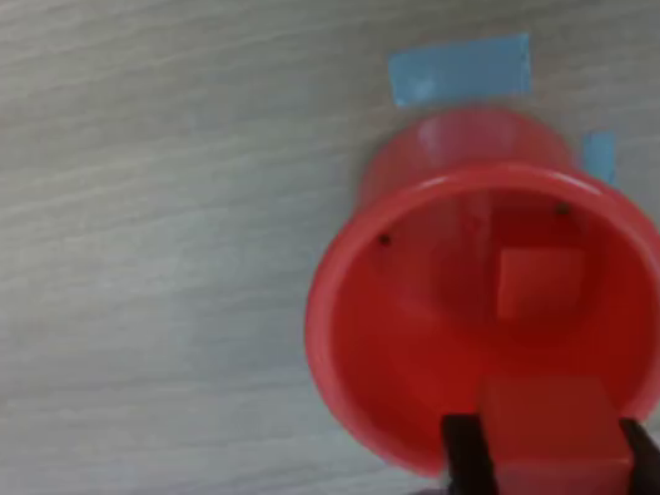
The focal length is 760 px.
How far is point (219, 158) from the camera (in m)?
0.254
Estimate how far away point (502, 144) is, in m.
0.199
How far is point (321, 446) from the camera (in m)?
0.304
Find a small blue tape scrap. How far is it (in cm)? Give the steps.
Position in the image: (476, 69)
Edge pixels: (390, 81), (528, 62)
Span in the image = √((528 - 390)² + (81 - 62)²) = 139 px
Physical span ≈ 4.3 cm
Depth = focal length × physical span / span in the image = 760 × 4.3 / 139 = 23.5 cm
